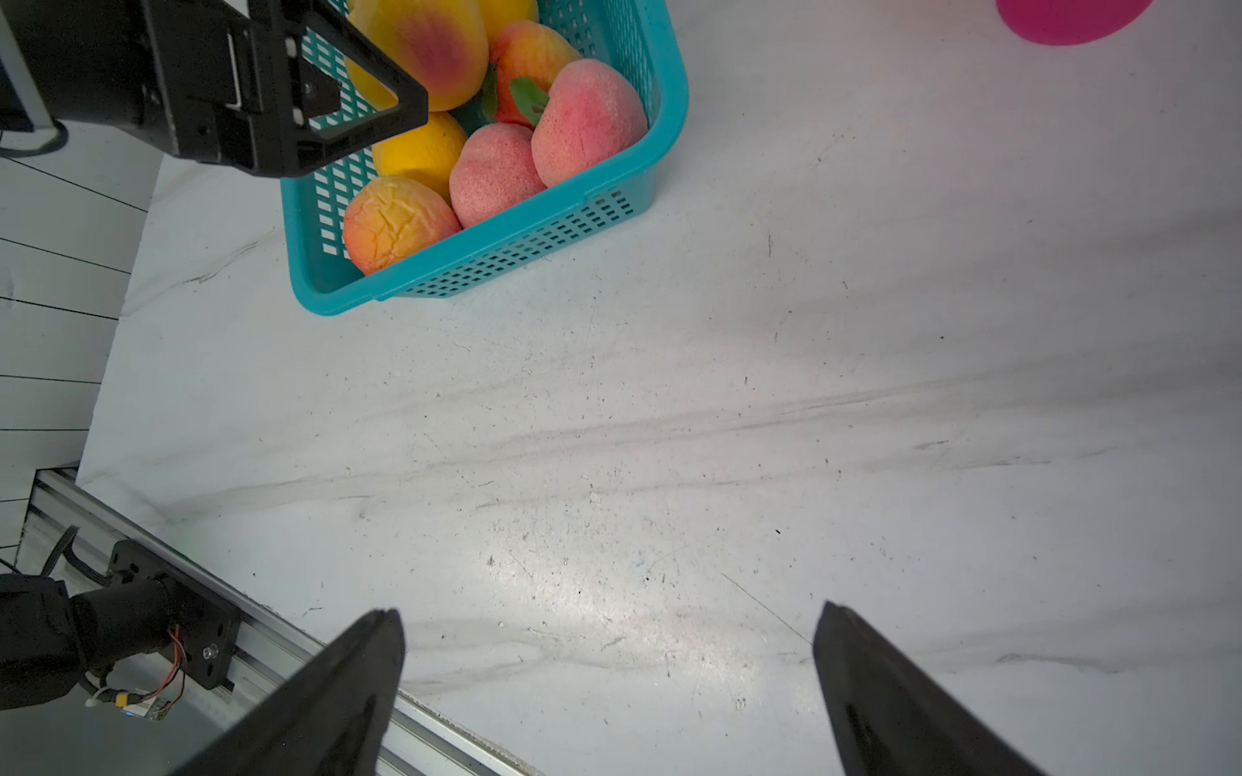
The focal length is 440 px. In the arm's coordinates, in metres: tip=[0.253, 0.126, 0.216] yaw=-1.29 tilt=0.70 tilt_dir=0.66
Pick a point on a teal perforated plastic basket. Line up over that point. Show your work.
Teal perforated plastic basket: at (597, 30)
Going straight down, the gripper lands at: (700, 527)
Error right in the image ≈ -0.072 m
Error up in the image ≈ 0.358 m
Image right, in the arm's axes = (cos(yaw), sin(yaw)) = (cos(-1.29), sin(-1.29)) = (0.277, -0.961)
Image up, in the arm's axes = (-sin(yaw), cos(yaw)) = (0.961, 0.277)
Move = error right × image right + error up × image up = -0.072 × (0.277, -0.961) + 0.358 × (0.961, 0.277) = (0.324, 0.168) m
Goal = tip + move = (0.253, 0.126) + (0.324, 0.168) = (0.577, 0.294) m
Distance to move = √(0.324² + 0.168²) = 0.365 m
Lined up before moving (within 0.02 m)? 0.365 ≥ 0.02, so no
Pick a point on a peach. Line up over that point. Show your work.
Peach: at (398, 216)
Going straight down, the gripper lands at: (700, 527)
Error right in the image ≈ -0.172 m
Error up in the image ≈ 0.178 m
Image right, in the arm's axes = (cos(yaw), sin(yaw)) = (cos(-1.29), sin(-1.29)) = (0.277, -0.961)
Image up, in the arm's axes = (-sin(yaw), cos(yaw)) = (0.961, 0.277)
Move = error right × image right + error up × image up = -0.172 × (0.277, -0.961) + 0.178 × (0.961, 0.277) = (0.123, 0.215) m
Goal = tip + move = (0.253, 0.126) + (0.123, 0.215) = (0.376, 0.341) m
Distance to move = √(0.123² + 0.215²) = 0.248 m
Lined up before moving (within 0.02 m)? 0.248 ≥ 0.02, so no
